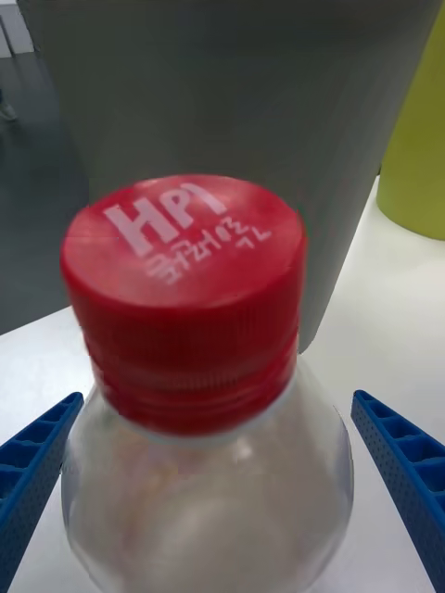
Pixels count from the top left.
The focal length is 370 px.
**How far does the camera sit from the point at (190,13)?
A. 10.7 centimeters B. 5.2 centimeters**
A.

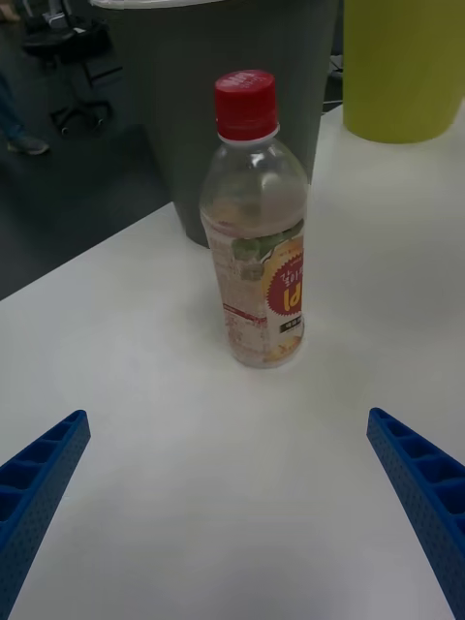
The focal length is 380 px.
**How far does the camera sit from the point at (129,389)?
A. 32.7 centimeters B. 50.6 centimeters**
A.

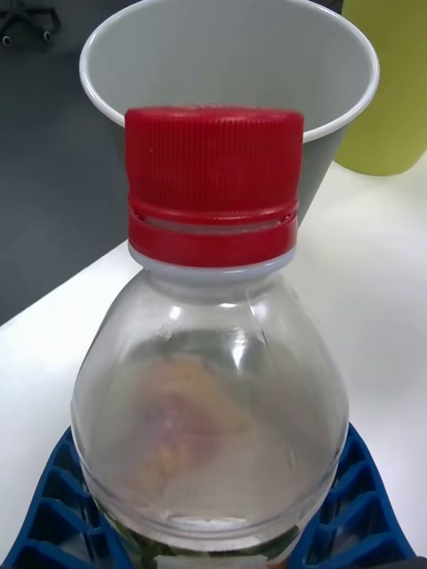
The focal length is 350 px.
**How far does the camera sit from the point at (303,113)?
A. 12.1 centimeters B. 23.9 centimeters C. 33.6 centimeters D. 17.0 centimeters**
C.

